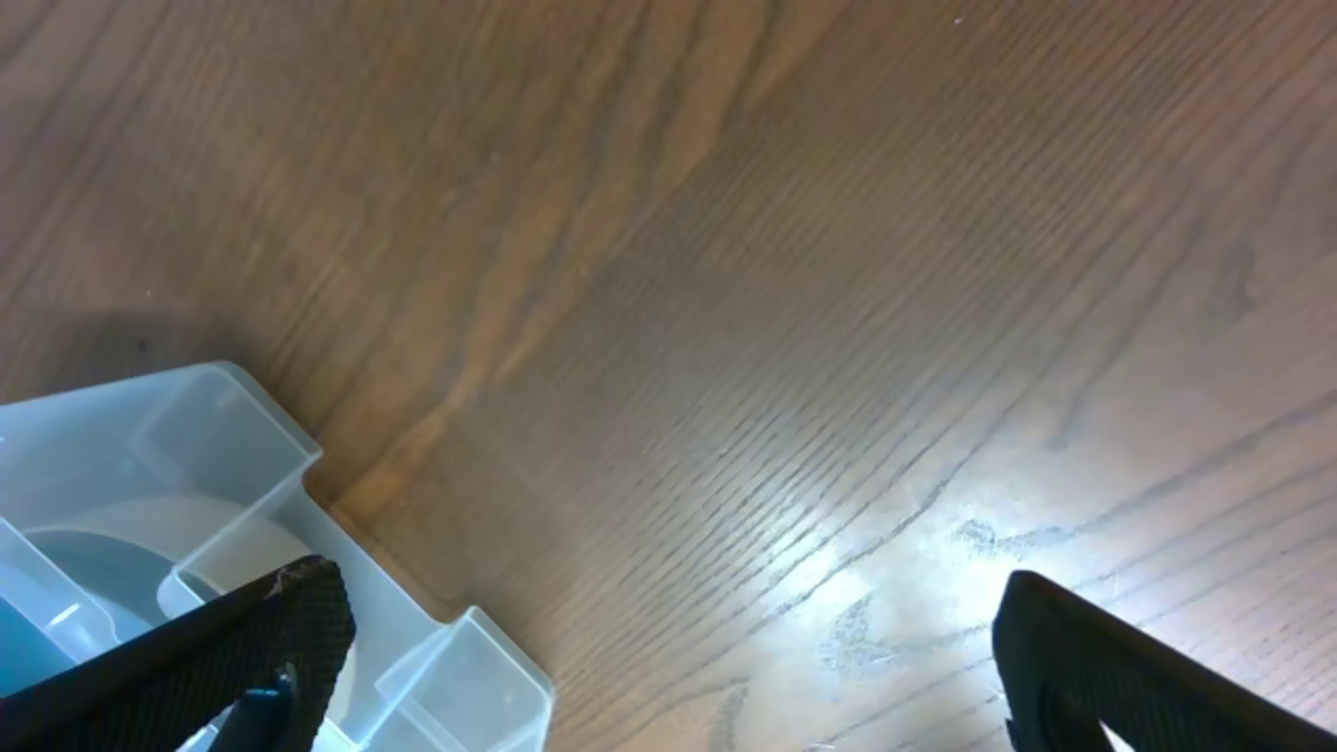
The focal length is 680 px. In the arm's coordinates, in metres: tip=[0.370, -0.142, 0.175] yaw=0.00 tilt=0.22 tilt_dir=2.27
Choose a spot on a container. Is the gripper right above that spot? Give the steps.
Container: at (159, 508)
Where the gripper would land: (729, 341)
Offset right in the picture ≈ -0.241 m
Offset up in the picture ≈ -0.075 m
Picture right, in the arm's axes = (cos(yaw), sin(yaw)) = (cos(0.00), sin(0.00)) = (1.000, 0.000)
Picture up, in the arm's axes = (-sin(yaw), cos(yaw)) = (0.000, 1.000)
Move = offset right · picture right + offset up · picture up = -0.241 · (1.000, 0.000) + (-0.075) · (0.000, 1.000) = (-0.241, -0.075) m
Goal = tip + move = (0.370, -0.142) + (-0.241, -0.075) = (0.129, -0.217) m
Distance to move = √((-0.241)² + (-0.075)²) = 0.252 m
Lined up (within 0.02 m)? 0.252 ≥ 0.02, so no
